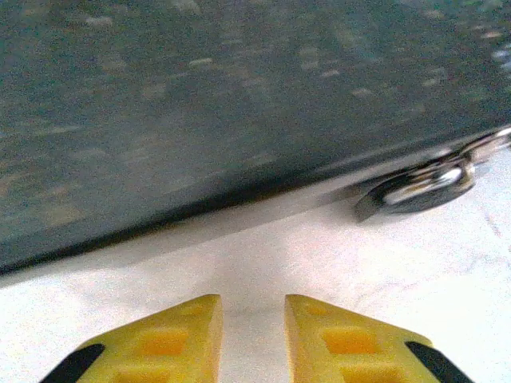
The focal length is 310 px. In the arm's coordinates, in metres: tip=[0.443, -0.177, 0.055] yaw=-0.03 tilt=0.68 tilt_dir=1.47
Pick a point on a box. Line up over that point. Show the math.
Box: at (200, 104)
Going straight down, the gripper lands at: (248, 299)
Error right in the image ~ -0.011 m
Error up in the image ~ 0.039 m
Image right, in the arm's axes = (cos(yaw), sin(yaw)) = (cos(-0.03), sin(-0.03)) = (1.000, -0.030)
Image up, in the arm's axes = (-sin(yaw), cos(yaw)) = (0.030, 1.000)
Move = error right * image right + error up * image up = -0.011 * (1.000, -0.030) + 0.039 * (0.030, 1.000) = (-0.010, 0.039) m
Goal = tip + move = (0.443, -0.177) + (-0.010, 0.039) = (0.433, -0.138) m
Length of the move = sqrt((-0.010)**2 + 0.039**2) = 0.040 m
Lined up already (within 0.02 m)? 0.040 >= 0.02, so no
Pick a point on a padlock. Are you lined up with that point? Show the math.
Padlock: at (423, 186)
Going straight down, the gripper lands at: (248, 299)
Error right in the image ~ 0.041 m
Error up in the image ~ 0.032 m
Image right, in the arm's axes = (cos(yaw), sin(yaw)) = (cos(-0.03), sin(-0.03)) = (1.000, -0.030)
Image up, in the arm's axes = (-sin(yaw), cos(yaw)) = (0.030, 1.000)
Move = error right * image right + error up * image up = 0.041 * (1.000, -0.030) + 0.032 * (0.030, 1.000) = (0.042, 0.031) m
Goal = tip + move = (0.443, -0.177) + (0.042, 0.031) = (0.485, -0.146) m
Length of the move = sqrt(0.042**2 + 0.031**2) = 0.052 m
Lined up (within 0.02 m)? 0.052 >= 0.02, so no
